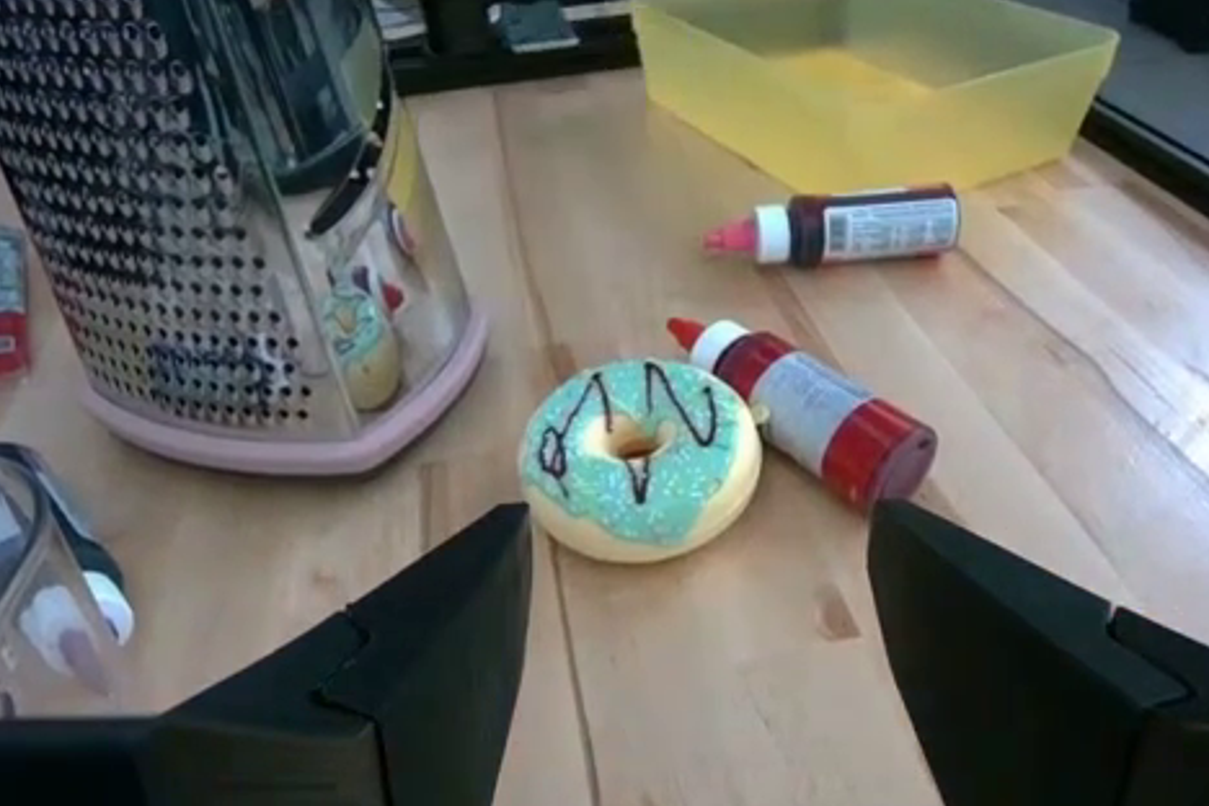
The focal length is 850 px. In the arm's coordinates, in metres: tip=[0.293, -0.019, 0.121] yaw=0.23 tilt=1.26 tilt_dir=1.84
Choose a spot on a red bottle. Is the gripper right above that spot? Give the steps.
Red bottle: pixel (815, 412)
Spot straight below the gripper: below the image
Gap right in the image ~ 0.037 m
Gap up in the image ~ 0.150 m
Image right, in the arm's axes = (cos(yaw), sin(yaw)) = (cos(0.23), sin(0.23)) = (0.974, 0.228)
Image up, in the arm's axes = (-sin(yaw), cos(yaw)) = (-0.228, 0.974)
Move = gap right * image right + gap up * image up = 0.037 * (0.974, 0.228) + 0.150 * (-0.228, 0.974) = (0.002, 0.155) m
Goal = tip + move = (0.293, -0.019) + (0.002, 0.155) = (0.295, 0.136) m
Distance to move = sqrt(0.002**2 + 0.155**2) = 0.155 m
Lined up (within 0.02 m)? 0.155 >= 0.02, so no
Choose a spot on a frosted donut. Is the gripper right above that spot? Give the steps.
Frosted donut: pixel (644, 458)
Spot straight below the gripper: below the image
Gap right in the image ~ -0.021 m
Gap up in the image ~ 0.131 m
Image right, in the arm's axes = (cos(yaw), sin(yaw)) = (cos(0.23), sin(0.23)) = (0.974, 0.228)
Image up, in the arm's axes = (-sin(yaw), cos(yaw)) = (-0.228, 0.974)
Move = gap right * image right + gap up * image up = -0.021 * (0.974, 0.228) + 0.131 * (-0.228, 0.974) = (-0.050, 0.123) m
Goal = tip + move = (0.293, -0.019) + (-0.050, 0.123) = (0.243, 0.104) m
Distance to move = sqrt((-0.050)**2 + 0.123**2) = 0.133 m
Lined up (within 0.02 m)? 0.133 >= 0.02, so no
